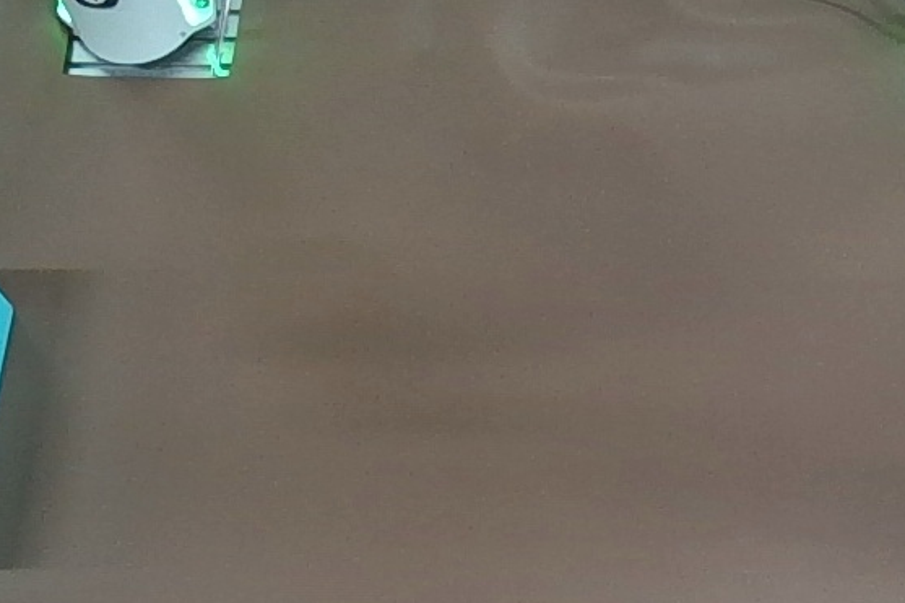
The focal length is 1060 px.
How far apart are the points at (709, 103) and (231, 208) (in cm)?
55.9
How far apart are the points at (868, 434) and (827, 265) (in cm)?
19.7
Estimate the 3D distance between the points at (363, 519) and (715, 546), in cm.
35.9
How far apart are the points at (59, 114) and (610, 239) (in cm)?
66.0
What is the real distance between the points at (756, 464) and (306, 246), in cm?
54.8
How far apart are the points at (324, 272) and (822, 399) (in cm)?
55.9
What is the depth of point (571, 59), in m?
1.247
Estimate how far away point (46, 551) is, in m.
1.069
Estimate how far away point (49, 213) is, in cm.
119.2
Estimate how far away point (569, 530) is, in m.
1.077
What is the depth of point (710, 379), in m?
1.127
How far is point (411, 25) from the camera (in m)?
1.263
